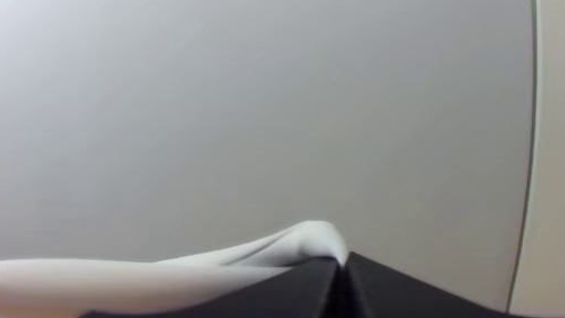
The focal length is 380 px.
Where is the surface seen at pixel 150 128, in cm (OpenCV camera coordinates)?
(-23.8, -5.4, 65.8)

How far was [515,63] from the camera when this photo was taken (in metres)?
0.680

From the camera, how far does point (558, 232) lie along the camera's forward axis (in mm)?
726

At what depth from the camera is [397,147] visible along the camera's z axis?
687 millimetres

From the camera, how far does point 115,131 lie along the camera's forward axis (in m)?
0.655

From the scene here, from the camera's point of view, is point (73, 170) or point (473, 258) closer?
point (73, 170)

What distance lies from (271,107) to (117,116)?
286 mm

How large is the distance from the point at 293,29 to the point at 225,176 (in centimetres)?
28.5

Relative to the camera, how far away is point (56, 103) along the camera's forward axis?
641 mm

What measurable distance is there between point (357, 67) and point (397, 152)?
0.176 meters

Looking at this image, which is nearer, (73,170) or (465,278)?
(73,170)

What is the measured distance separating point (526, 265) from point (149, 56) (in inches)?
35.93

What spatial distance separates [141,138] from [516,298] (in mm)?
886

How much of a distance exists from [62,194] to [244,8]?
0.492 meters

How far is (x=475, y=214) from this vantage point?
2.349 feet

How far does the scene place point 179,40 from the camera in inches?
25.28

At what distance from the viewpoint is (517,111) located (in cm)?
69.4

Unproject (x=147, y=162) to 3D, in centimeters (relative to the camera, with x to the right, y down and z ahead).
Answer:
(-24.7, 0.7, 66.5)

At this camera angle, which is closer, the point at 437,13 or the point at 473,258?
the point at 437,13

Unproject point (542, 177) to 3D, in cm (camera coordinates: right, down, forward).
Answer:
(56.8, 4.0, 70.3)

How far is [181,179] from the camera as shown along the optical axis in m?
0.672
